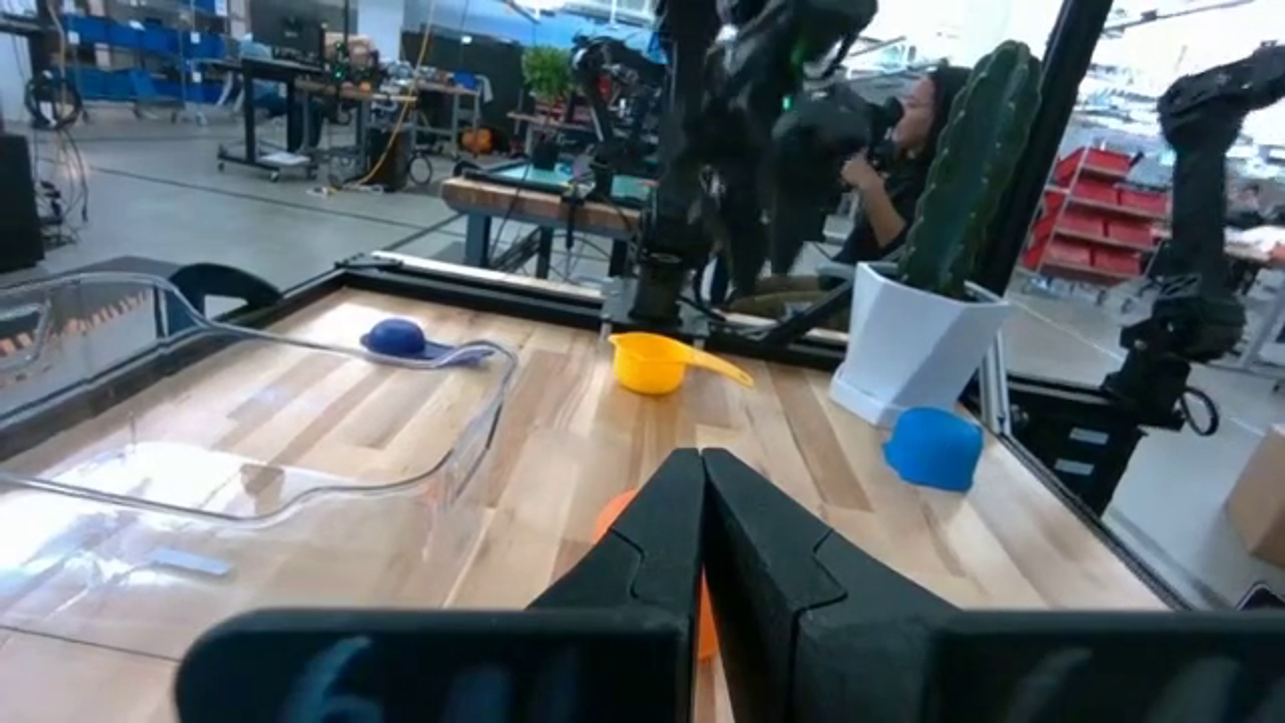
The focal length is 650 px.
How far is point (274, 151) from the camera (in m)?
5.407
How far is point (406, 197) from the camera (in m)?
5.288
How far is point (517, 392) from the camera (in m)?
0.574
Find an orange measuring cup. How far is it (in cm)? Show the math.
Location: (653, 358)
Endpoints: (613, 364), (731, 364)
Span in the image = 731 - 613 = 118 px
True span: about 11.3 cm
Distance = focal length * true span / span in the image = 650 * 11.3 / 118 = 62.2 cm
